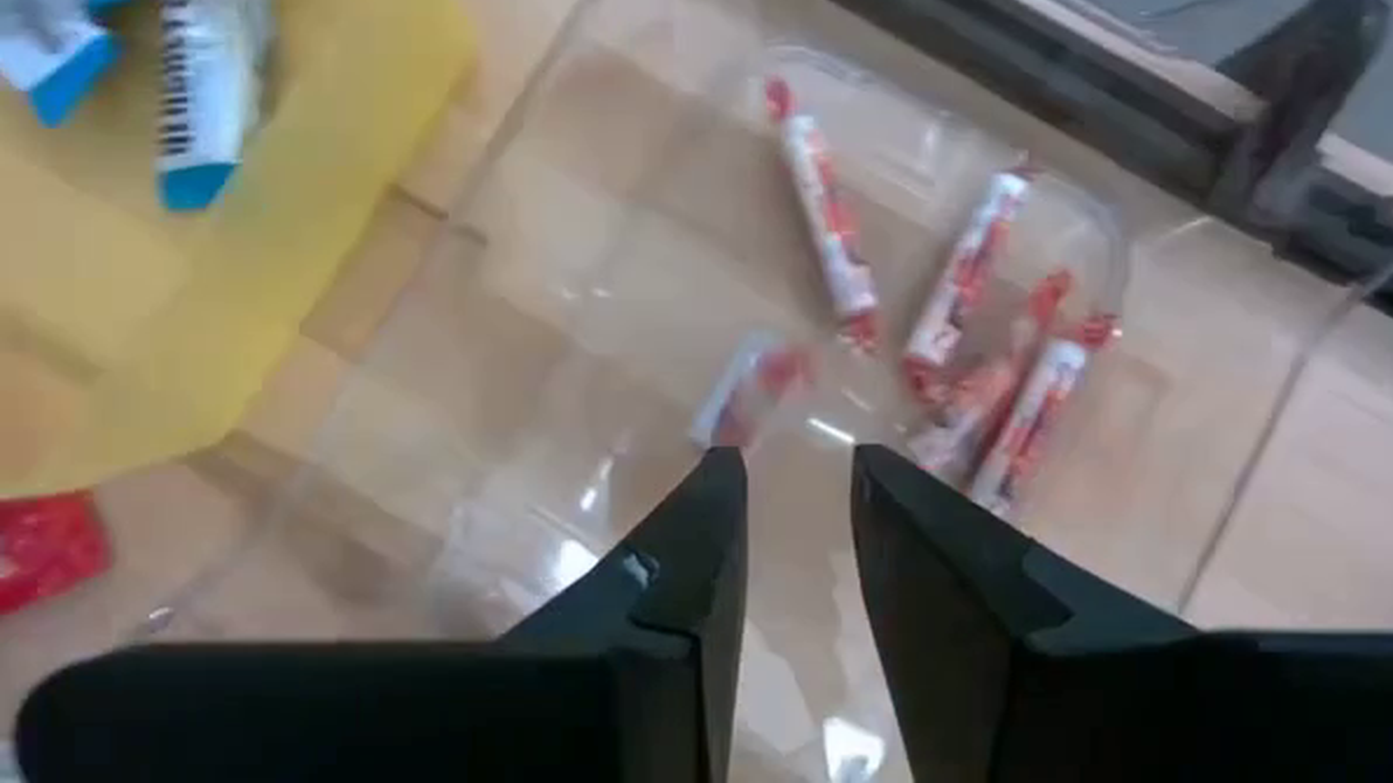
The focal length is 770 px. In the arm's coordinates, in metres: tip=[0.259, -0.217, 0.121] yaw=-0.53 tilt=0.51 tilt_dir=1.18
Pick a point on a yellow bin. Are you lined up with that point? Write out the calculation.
Yellow bin: at (106, 326)
Going straight down, the gripper lands at: (809, 478)
Offset right in the picture: about -0.225 m
Offset up in the picture: about 0.046 m
Picture right, in the arm's axes = (cos(yaw), sin(yaw)) = (cos(-0.53), sin(-0.53)) = (0.863, -0.506)
Picture up, in the arm's axes = (-sin(yaw), cos(yaw)) = (0.506, 0.863)
Move = offset right * picture right + offset up * picture up = -0.225 * (0.863, -0.506) + 0.046 * (0.506, 0.863) = (-0.171, 0.154) m
Target = tip + move = (0.259, -0.217) + (-0.171, 0.154) = (0.088, -0.063) m
Distance to move = sqrt((-0.171)^2 + 0.154^2) = 0.230 m
Lined up (within 0.02 m)? 0.230 >= 0.02, so no
